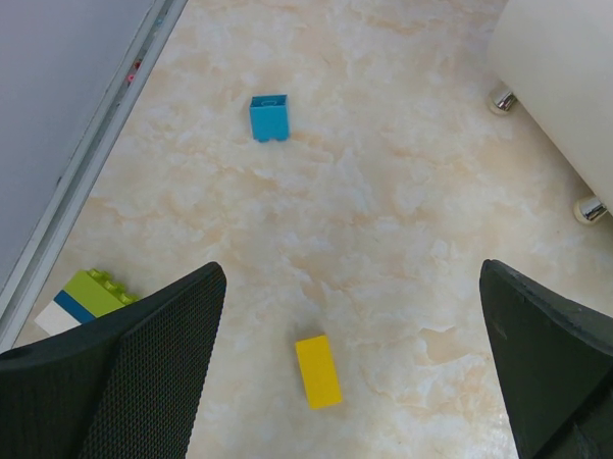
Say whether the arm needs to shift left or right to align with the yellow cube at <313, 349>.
Left.
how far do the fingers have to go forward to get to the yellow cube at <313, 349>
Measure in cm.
About 5.5cm.
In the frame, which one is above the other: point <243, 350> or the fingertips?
The fingertips.
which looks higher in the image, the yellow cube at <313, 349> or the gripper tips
The gripper tips.
